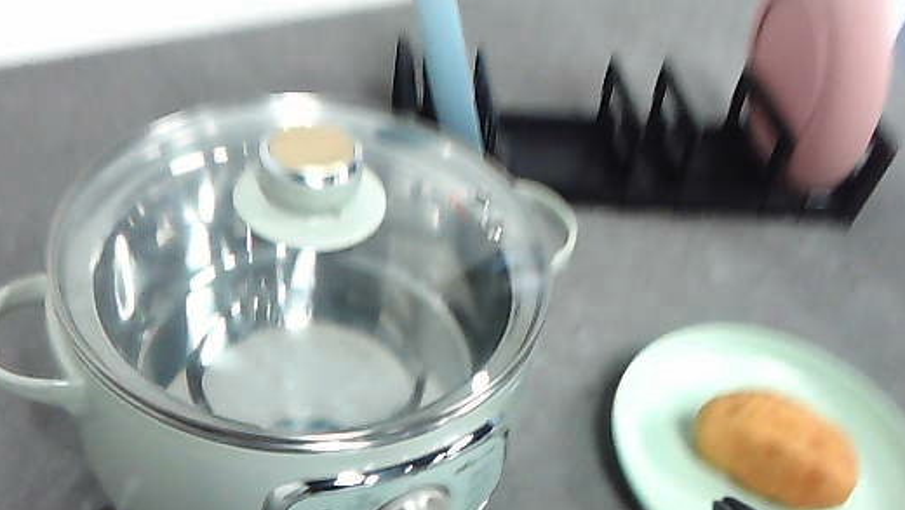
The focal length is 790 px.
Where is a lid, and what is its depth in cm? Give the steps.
Pixel: (345, 234)
Endpoints: (58, 214), (533, 335)
Apparent size = √((533 − 58)² + (335 − 214)²) = 490 px
Real size ≈ 23.6 cm
Depth = focal length × real size / apparent size = 790 × 23.6 / 490 = 38.0 cm
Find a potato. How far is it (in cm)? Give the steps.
Pixel: (775, 446)
Endpoints: (755, 492), (799, 403)
Apparent size = √((799 − 755)² + (492 − 403)²) = 99 px
Real size ≈ 6.0 cm
Depth = focal length × real size / apparent size = 790 × 6.0 / 99 = 47.9 cm
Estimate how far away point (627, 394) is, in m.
0.518
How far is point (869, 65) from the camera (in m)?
0.562
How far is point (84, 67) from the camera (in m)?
0.727
